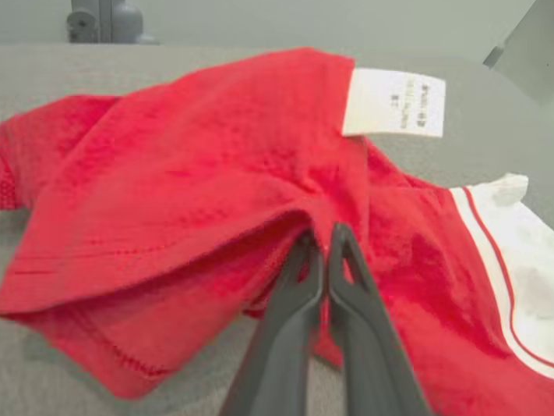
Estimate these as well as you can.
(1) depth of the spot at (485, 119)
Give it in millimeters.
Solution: Maybe 398 mm.
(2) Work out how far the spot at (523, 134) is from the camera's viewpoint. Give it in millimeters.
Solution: Roughly 405 mm.
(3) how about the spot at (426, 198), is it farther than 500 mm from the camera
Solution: no
